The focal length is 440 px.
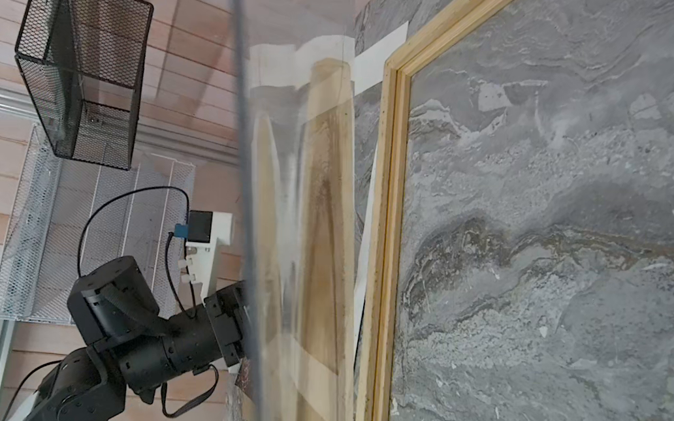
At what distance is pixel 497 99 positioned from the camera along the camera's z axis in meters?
0.339

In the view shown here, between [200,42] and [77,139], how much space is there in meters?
0.287

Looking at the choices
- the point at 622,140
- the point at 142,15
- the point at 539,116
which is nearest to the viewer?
the point at 622,140

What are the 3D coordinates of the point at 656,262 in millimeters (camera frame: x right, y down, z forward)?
(147, 24, 226)

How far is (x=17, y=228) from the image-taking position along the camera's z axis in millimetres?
690

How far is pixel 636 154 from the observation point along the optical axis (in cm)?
24.5

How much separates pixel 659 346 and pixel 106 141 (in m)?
0.798

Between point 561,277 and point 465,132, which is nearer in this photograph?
point 561,277

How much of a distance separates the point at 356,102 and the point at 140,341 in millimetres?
355

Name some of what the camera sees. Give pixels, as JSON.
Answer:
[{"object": "clear sheet", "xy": [253, 183]}]

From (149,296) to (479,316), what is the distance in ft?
0.958

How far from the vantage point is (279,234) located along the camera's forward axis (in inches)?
3.21

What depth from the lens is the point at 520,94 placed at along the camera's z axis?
321 mm

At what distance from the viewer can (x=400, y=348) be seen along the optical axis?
383 mm

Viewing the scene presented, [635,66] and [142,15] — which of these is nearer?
[635,66]

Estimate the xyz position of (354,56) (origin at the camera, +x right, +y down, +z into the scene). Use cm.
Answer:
(1.7, -18.4, 57.7)

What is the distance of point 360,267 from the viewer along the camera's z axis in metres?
0.465

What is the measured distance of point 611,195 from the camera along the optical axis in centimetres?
25.1
